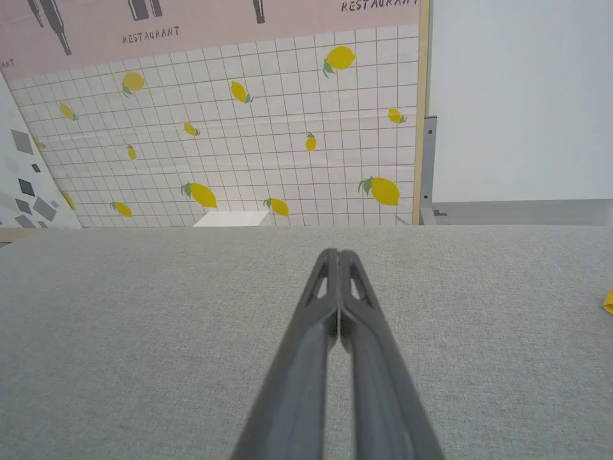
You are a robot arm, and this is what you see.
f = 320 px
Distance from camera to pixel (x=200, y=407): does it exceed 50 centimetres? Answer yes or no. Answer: No.
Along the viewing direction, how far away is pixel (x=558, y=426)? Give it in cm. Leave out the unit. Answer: 17.7
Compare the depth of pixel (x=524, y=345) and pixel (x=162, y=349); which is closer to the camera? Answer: pixel (x=524, y=345)
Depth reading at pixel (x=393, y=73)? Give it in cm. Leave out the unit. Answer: 75.2
